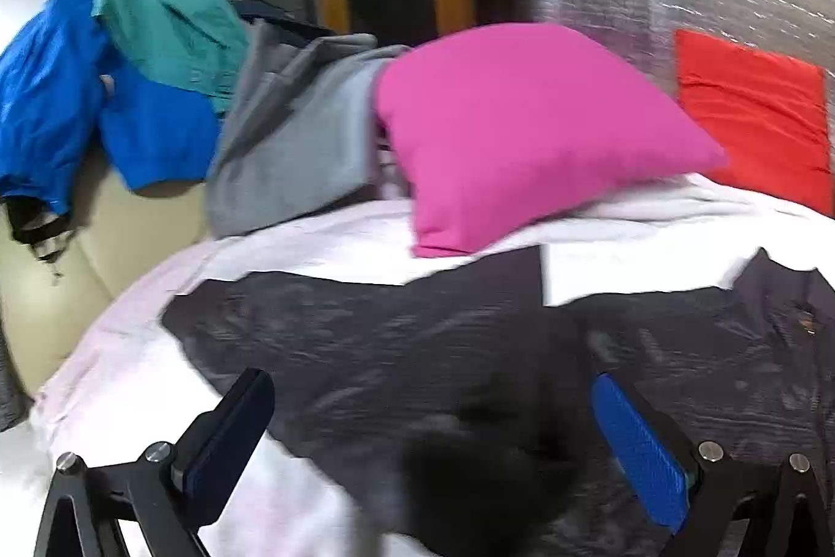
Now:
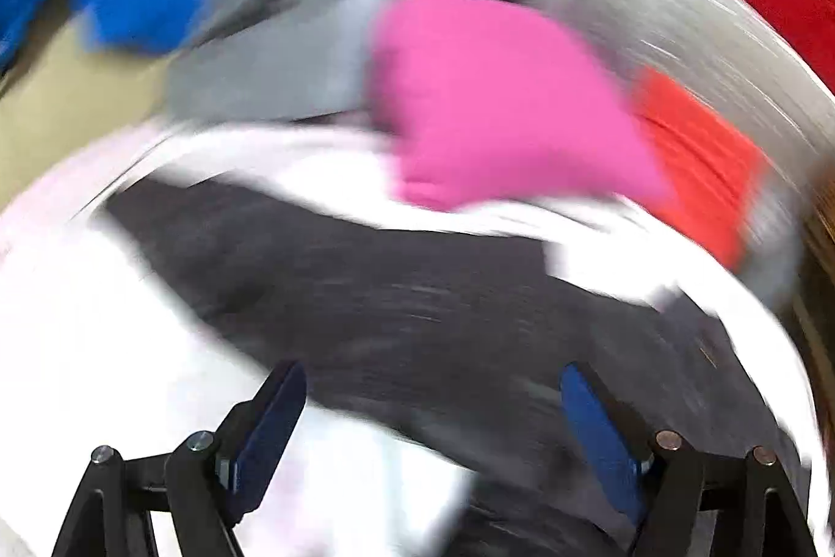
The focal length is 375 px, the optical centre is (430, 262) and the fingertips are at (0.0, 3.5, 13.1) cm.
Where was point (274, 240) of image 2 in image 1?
[292, 318]
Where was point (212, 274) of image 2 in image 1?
[240, 357]
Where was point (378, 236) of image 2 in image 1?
[387, 291]
